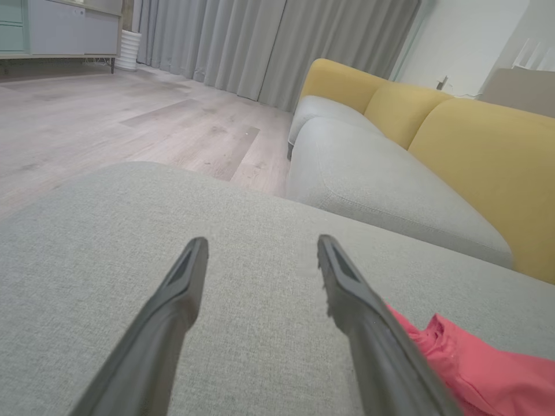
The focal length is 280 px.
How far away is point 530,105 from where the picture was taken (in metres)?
1.321

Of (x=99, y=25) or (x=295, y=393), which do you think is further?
(x=99, y=25)

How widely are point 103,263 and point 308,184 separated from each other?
615mm

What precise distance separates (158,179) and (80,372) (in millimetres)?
293

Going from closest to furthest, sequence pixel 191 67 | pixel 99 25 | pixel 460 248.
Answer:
pixel 460 248
pixel 99 25
pixel 191 67

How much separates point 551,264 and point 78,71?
3110 mm

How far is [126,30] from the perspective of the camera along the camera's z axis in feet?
9.098

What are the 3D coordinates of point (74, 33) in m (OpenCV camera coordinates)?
(-1.461, -1.265, 1.938)

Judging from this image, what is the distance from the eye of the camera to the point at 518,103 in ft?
4.597

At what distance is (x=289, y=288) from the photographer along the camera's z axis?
276 mm

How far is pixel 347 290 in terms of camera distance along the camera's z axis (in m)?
0.077

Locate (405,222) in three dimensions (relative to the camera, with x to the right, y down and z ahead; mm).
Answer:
(305, 35, 692)

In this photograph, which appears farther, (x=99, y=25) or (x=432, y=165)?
(x=99, y=25)

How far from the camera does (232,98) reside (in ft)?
10.841

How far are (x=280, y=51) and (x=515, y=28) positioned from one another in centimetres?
243.8

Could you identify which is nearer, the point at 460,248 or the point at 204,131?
the point at 460,248

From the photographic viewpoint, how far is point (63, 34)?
1854 mm

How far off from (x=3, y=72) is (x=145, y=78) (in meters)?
1.280

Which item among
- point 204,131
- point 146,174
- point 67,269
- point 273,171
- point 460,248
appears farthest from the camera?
point 204,131

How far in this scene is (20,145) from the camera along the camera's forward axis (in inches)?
40.91

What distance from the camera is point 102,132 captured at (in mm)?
1372

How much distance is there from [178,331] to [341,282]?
0.047 m

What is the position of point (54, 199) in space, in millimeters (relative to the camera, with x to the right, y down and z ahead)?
(-262, -11, 312)
